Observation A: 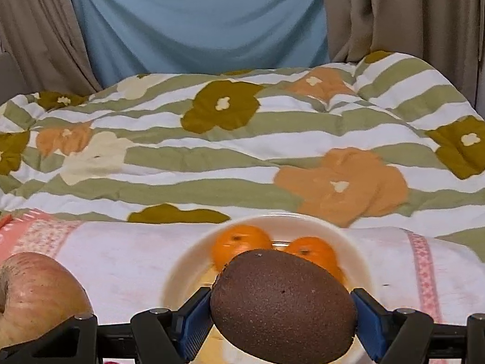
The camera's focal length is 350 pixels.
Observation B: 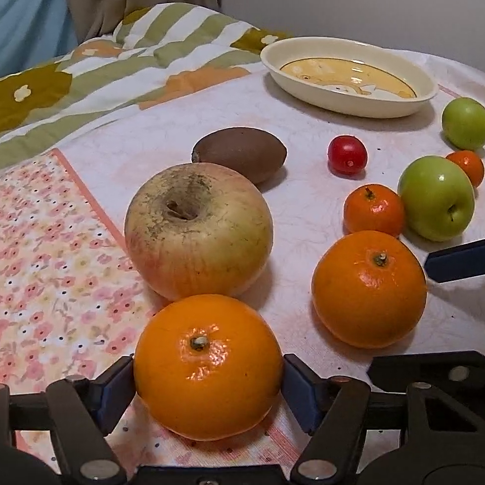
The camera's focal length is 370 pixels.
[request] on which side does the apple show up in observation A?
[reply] left
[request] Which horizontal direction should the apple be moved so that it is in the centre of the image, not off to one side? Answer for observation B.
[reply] left
